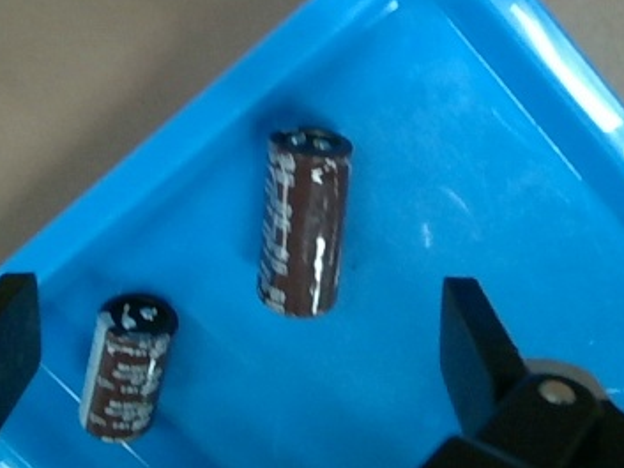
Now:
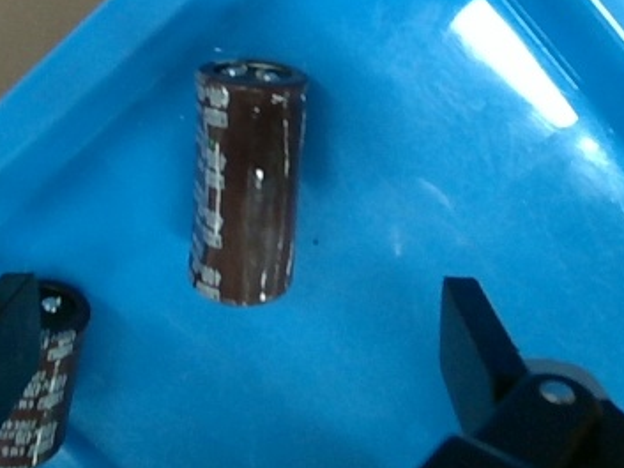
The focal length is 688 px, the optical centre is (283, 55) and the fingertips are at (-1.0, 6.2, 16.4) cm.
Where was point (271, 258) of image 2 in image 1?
[322, 282]
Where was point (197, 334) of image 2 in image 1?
[262, 339]
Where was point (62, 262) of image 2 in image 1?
[155, 281]
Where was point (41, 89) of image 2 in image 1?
[154, 155]
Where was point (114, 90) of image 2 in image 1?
[206, 155]
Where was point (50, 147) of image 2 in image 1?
[155, 196]
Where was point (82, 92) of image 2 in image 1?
[185, 158]
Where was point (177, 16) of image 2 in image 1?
[257, 103]
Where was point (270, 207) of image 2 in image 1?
[323, 244]
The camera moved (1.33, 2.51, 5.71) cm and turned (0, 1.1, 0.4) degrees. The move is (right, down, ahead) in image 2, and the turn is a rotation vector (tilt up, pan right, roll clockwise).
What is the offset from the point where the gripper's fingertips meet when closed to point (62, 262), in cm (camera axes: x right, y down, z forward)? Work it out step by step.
Same point in image 1: (155, 281)
Lens distortion: small
With the camera's turn undone = (155, 281) rotated by (0, -1.1, -0.4) degrees = (143, 283)
Shift in x = 143 - 62 = 81 px
Pixels from centre = 143 - 283 = -140 px
Depth = (focal length × move right - pixels from centre × move ahead) / shift = (688 × 1.33 - (-140) × 5.71) / 81 = (915.04 - (-799.4)) / 81 = 1714.44 / 81 = 21.2 cm
Right of the camera = (x - centre x) × depth / focal length = (62 - 283) × 21.2 / 688 = -6.8 cm
Down from the camera = (y - centre y) × depth / focal length = (262 - 55) × 21.2 / 688 = 6.4 cm
Offset = (right, down, depth) - fingertips = (-6.8, 6.4, 21.2) - (-1.0, 6.2, 16.4) = (-5.8, 0.2, 4.8) cm
Would closing now pinch that exact spot? no
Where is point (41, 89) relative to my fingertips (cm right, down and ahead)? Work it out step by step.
Same point in image 1: (154, 155)
Lens distortion: small
With the camera's turn undone = (154, 155) rotated by (0, -1.1, -0.4) degrees = (141, 156)
Shift in x = 141 - 41 = 100 px
Pixels from centre = 141 - 283 = -142 px
Depth = (focal length × move right - pixels from centre × move ahead) / shift = (688 × 1.33 - (-142) × 5.71) / 100 = (915.04 - (-810.82)) / 100 = 1725.86 / 100 = 17.3 cm
Right of the camera = (x - centre x) × depth / focal length = (41 - 283) × 17.3 / 688 = -6.1 cm
Down from the camera = (y - centre y) × depth / focal length = (89 - 55) × 17.3 / 688 = 0.9 cm
Offset = (right, down, depth) - fingertips = (-6.1, 0.9, 17.3) - (-1.0, 6.2, 16.4) = (-5.1, -5.3, 0.9) cm
Would closing now pinch that exact spot? no
